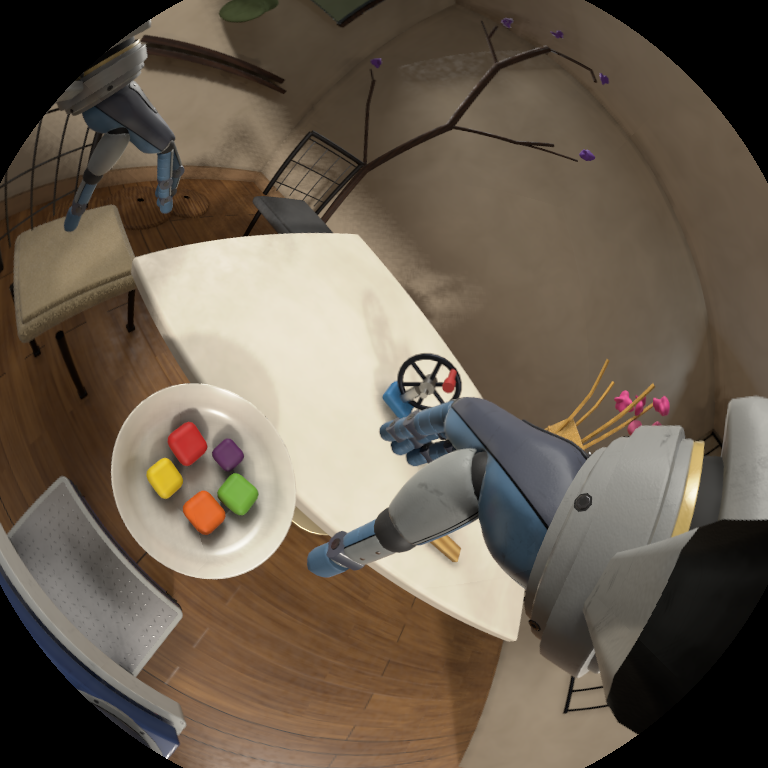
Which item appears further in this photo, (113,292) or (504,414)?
(113,292)

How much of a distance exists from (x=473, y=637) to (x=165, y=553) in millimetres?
2504

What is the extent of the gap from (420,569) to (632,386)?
2.601m

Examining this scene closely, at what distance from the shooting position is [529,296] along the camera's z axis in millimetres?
1800

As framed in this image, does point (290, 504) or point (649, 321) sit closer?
point (290, 504)

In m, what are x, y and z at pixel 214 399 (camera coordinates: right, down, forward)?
(-0.249, 0.023, 0.328)

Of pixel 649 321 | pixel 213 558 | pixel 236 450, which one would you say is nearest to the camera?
pixel 213 558

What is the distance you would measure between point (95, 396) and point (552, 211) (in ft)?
9.625

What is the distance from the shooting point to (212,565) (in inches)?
8.69

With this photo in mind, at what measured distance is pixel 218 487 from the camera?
30.8 cm

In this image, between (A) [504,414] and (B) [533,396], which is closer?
(A) [504,414]

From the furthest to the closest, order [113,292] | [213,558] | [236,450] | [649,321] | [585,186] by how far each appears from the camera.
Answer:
[649,321] > [585,186] > [113,292] > [236,450] > [213,558]

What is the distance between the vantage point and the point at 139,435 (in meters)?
0.231

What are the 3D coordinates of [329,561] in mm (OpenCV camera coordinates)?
(-23, 76, 92)

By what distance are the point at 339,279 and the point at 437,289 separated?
1.459 meters

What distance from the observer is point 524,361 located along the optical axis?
2.066m

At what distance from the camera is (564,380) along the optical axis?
1982mm

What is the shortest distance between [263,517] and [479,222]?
2.187 meters

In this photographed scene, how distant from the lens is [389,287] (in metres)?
1.085

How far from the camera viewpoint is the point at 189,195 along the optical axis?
1.251m

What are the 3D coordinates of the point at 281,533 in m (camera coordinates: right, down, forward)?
(-0.140, 0.204, 0.297)

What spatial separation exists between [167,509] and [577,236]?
8.204 ft

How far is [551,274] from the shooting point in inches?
64.60
